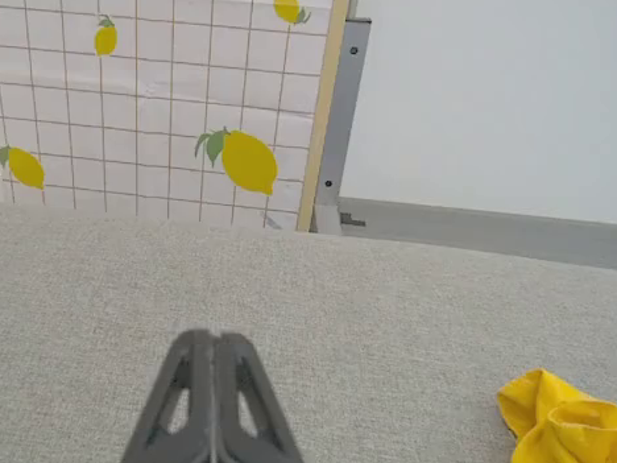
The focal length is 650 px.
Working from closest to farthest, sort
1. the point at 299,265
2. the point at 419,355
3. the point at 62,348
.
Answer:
the point at 62,348, the point at 419,355, the point at 299,265

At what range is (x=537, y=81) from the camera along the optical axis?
1.068m

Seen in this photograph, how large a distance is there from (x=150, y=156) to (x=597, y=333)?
2.229 ft

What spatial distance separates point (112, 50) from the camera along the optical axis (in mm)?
864

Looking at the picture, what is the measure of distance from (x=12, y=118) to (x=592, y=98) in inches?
33.87

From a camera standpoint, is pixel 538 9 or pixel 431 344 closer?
pixel 431 344

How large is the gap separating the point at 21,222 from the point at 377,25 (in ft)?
2.370

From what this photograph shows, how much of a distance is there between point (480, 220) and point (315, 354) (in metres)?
0.931

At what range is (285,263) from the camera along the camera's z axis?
0.420 m

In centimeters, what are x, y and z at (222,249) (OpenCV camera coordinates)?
(-5.5, 1.2, 42.4)

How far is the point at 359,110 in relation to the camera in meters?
1.081

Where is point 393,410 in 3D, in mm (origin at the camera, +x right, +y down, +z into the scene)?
(40, 84, 311)

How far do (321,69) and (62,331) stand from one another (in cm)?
64.2

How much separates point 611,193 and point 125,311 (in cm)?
101.5

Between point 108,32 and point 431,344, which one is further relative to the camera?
point 108,32

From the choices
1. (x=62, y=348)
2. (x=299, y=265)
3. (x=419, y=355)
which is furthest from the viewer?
(x=299, y=265)

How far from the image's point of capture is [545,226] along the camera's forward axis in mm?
1222

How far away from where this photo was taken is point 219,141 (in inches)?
36.67

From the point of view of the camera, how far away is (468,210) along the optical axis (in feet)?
3.920

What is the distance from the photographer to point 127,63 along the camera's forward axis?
874 millimetres

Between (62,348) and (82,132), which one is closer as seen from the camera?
(62,348)

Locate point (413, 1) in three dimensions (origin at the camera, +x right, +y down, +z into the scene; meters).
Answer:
(0.145, -0.323, 1.001)

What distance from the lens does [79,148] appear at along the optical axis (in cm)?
92.9
